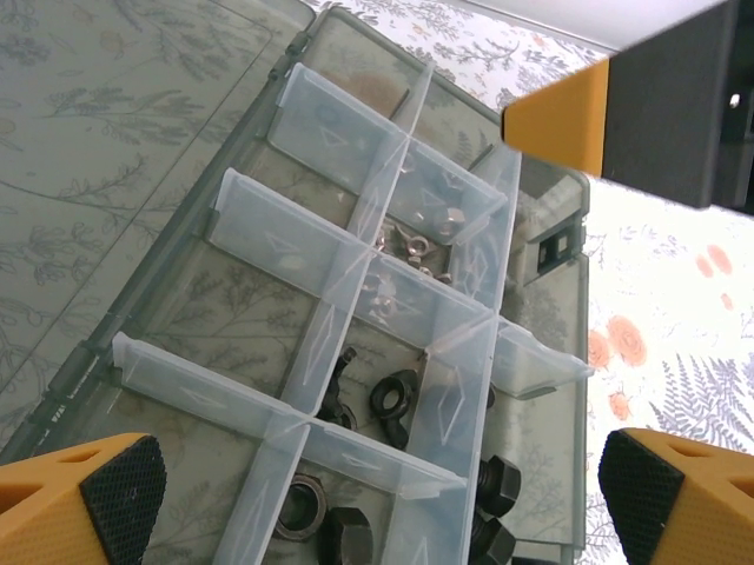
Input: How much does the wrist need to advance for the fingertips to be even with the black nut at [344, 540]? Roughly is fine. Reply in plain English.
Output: Ignoring sideways offset, the black nut at [344, 540] is ahead of the fingertips along the gripper's pointing direction by 4 centimeters.
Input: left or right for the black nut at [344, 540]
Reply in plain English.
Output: The black nut at [344, 540] lies to the gripper's left.
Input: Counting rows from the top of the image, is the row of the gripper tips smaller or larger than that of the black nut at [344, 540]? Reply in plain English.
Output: The row number is smaller for the gripper tips.
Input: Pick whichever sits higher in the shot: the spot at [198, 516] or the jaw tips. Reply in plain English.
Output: The jaw tips are higher in the shot.
